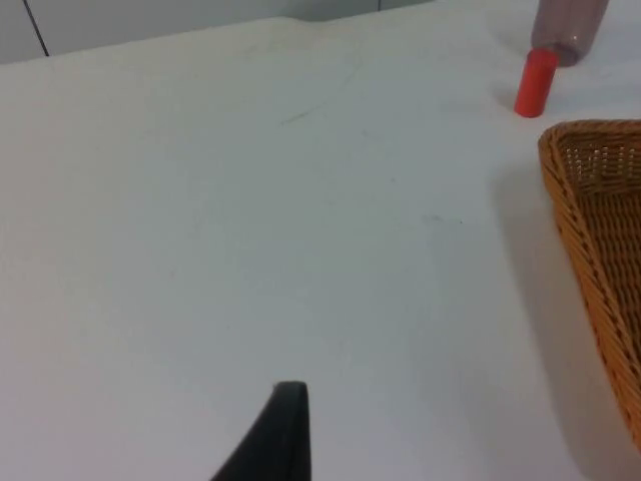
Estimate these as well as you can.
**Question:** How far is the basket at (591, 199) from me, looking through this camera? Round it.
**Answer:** It's 54 centimetres away.

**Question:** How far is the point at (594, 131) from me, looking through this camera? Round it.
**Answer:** It's 51 centimetres away.

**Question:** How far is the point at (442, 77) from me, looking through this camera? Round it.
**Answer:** It's 68 centimetres away.

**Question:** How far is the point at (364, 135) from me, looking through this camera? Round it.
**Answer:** It's 62 centimetres away.

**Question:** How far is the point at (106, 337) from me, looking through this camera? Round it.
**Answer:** It's 46 centimetres away.

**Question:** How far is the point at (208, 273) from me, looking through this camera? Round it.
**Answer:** It's 50 centimetres away.

